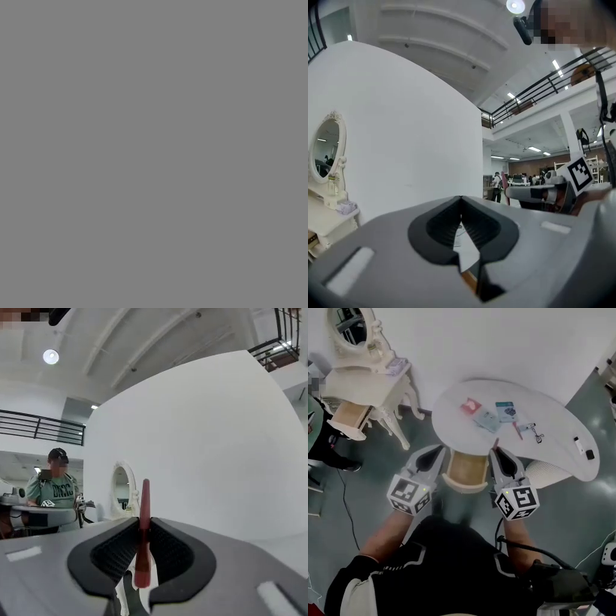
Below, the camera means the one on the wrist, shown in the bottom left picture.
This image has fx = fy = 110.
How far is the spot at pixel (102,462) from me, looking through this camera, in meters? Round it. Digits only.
1.97
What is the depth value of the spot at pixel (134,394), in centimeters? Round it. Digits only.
147
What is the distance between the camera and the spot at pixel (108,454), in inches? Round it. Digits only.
71
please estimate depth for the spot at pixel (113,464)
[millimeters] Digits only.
1627
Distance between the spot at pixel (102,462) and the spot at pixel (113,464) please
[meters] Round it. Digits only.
0.49
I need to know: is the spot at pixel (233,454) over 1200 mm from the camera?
nope
